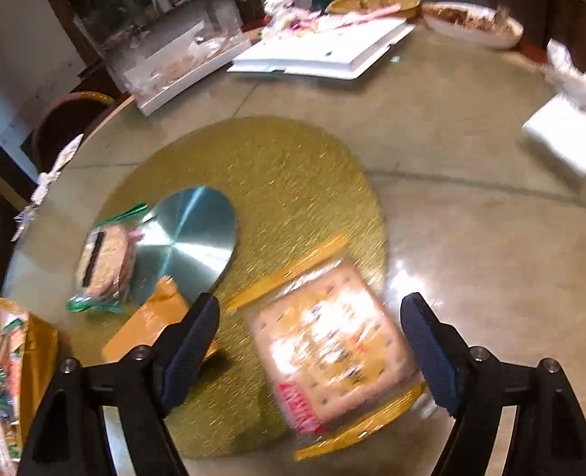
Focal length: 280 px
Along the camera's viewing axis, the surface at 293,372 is 12.3 cm out.
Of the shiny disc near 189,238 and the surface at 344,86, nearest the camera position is the shiny disc near 189,238.
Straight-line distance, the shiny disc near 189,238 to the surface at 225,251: 3.6 cm.
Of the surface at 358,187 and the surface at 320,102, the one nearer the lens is the surface at 358,187.
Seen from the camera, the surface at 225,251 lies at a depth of 20.1 cm.
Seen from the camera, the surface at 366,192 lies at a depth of 19.6 cm.
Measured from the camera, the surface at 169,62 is 36.5 cm away.
